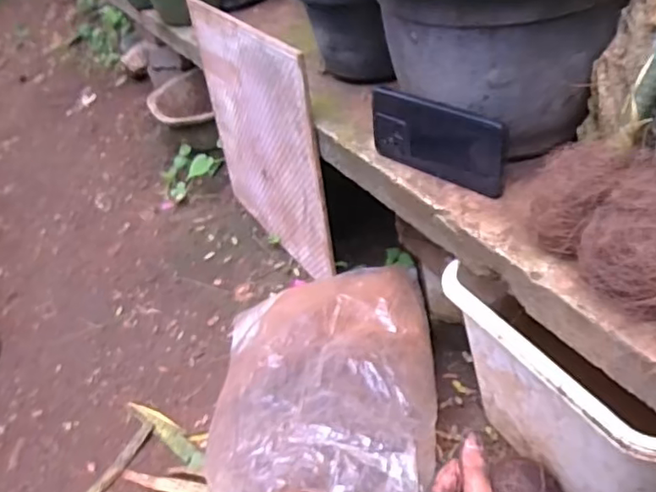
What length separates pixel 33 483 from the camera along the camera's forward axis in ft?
2.743

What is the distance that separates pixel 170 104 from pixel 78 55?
2.547ft

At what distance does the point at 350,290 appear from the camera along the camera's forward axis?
2.666 ft

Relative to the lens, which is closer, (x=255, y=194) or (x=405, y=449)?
(x=405, y=449)

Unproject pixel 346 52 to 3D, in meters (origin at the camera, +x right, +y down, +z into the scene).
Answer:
(0.025, -0.262, 0.833)

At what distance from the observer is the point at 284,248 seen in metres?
1.086

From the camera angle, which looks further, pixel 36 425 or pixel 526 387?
pixel 36 425

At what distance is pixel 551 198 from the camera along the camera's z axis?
1.685 ft

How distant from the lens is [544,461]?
0.650 m

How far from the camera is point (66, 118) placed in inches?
67.92

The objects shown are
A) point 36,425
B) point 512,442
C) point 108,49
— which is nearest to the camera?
point 512,442

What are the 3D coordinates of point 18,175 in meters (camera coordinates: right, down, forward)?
(-0.776, -0.176, 1.545)

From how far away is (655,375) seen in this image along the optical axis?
0.450 m

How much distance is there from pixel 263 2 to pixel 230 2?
69 mm

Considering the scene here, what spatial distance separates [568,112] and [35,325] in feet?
3.108

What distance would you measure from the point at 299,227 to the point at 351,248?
4.72 inches

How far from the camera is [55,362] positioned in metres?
1.023

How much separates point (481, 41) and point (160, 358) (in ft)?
2.259

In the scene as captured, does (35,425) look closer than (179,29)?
Yes

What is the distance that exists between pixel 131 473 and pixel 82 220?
0.692 m

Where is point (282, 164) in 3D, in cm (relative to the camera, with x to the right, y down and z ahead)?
(-7.1, -12.6, 94.9)

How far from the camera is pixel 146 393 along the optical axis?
92.2cm

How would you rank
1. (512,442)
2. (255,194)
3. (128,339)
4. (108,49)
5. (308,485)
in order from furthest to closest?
(108,49) → (255,194) → (128,339) → (512,442) → (308,485)
